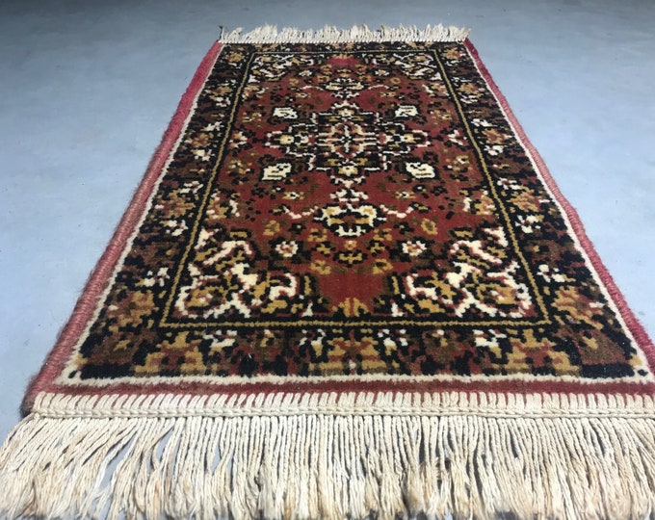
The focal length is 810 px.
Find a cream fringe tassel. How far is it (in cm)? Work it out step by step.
Pixel: (344, 35)
Endpoints: (219, 39), (467, 33)
Apparent span = √((467 - 219)² + (39 - 33)²) = 248 px
Real span ≈ 40.0 cm
Depth = focal length · real span / apparent span = 810 · 40.0 / 248 = 130.6 cm
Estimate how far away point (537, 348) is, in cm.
77.3
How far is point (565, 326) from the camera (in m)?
0.791
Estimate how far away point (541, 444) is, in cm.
71.2
